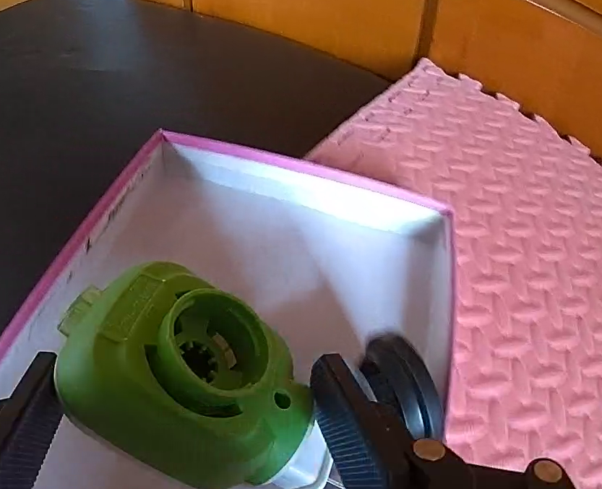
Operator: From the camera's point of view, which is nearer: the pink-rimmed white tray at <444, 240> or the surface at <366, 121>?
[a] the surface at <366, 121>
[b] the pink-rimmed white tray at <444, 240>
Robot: [b] the pink-rimmed white tray at <444, 240>
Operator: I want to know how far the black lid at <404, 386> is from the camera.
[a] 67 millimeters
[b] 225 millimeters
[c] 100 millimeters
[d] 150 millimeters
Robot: [d] 150 millimeters
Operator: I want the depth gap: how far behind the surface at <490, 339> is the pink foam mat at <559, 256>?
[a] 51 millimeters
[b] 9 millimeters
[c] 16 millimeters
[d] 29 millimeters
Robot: [a] 51 millimeters
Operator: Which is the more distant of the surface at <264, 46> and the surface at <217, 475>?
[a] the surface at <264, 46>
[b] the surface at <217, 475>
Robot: [a] the surface at <264, 46>
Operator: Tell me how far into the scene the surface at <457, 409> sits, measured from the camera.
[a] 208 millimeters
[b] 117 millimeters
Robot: [a] 208 millimeters
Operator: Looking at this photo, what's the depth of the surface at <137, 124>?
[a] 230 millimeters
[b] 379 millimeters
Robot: [b] 379 millimeters
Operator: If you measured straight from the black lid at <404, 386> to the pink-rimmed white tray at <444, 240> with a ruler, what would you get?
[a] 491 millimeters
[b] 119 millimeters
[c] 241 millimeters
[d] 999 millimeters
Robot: [b] 119 millimeters
